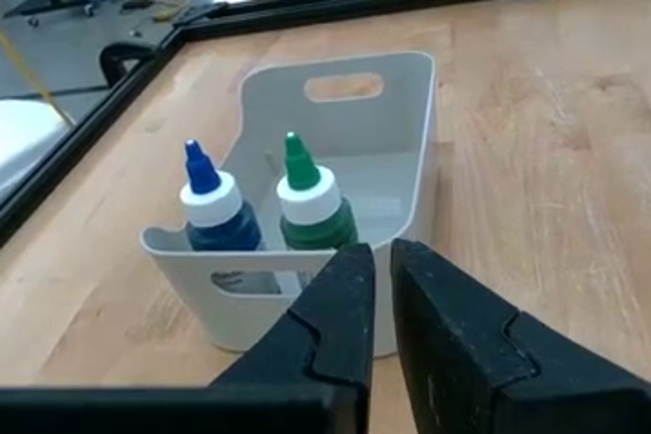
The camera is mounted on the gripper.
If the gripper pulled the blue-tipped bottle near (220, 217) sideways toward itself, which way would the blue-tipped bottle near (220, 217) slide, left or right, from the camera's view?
right
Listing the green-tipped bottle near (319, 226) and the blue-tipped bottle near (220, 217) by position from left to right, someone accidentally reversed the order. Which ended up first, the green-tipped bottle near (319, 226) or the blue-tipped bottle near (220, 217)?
the green-tipped bottle
